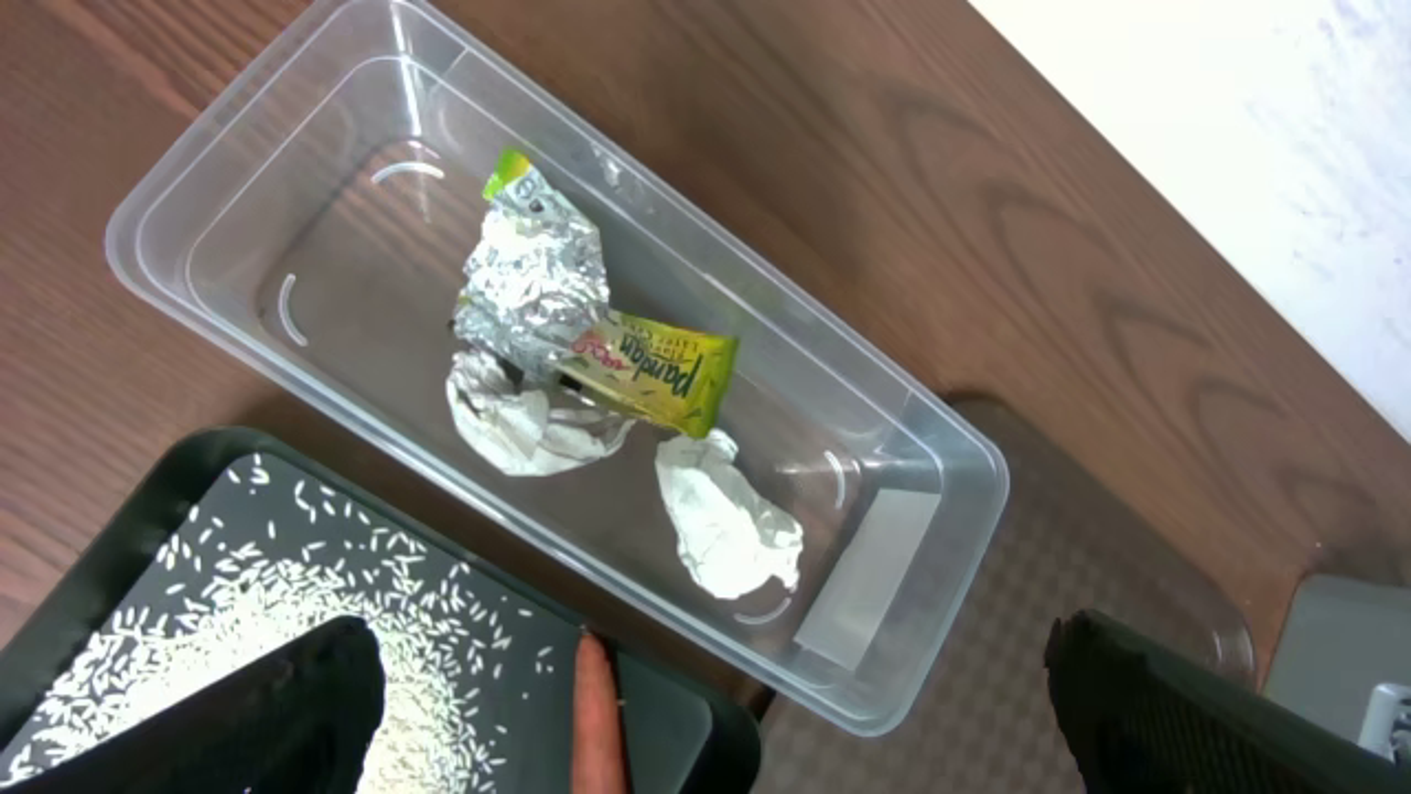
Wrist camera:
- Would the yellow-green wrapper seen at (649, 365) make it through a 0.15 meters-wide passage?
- Yes
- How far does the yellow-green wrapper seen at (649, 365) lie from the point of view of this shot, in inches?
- Depth: 12.7 inches.
